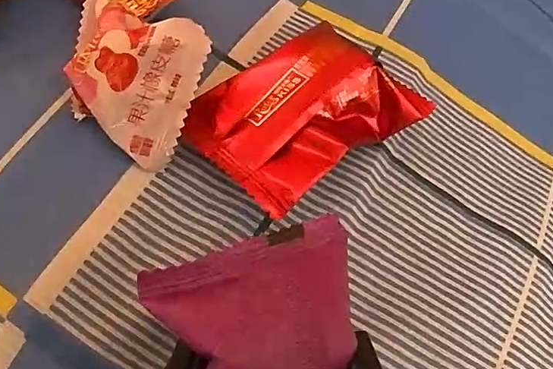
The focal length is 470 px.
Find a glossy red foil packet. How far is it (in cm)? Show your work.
Location: (281, 123)
Opposite edges: (264, 57), (337, 161)
Size in pixels = √((337 - 264)² + (161 - 57)²) = 127 px
Real size ≈ 4.0 cm
Depth = focal length · real size / size in pixels = 470 · 4.0 / 127 = 14.8 cm
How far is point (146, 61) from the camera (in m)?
0.12
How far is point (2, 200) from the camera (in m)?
0.13
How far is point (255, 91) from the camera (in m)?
0.14
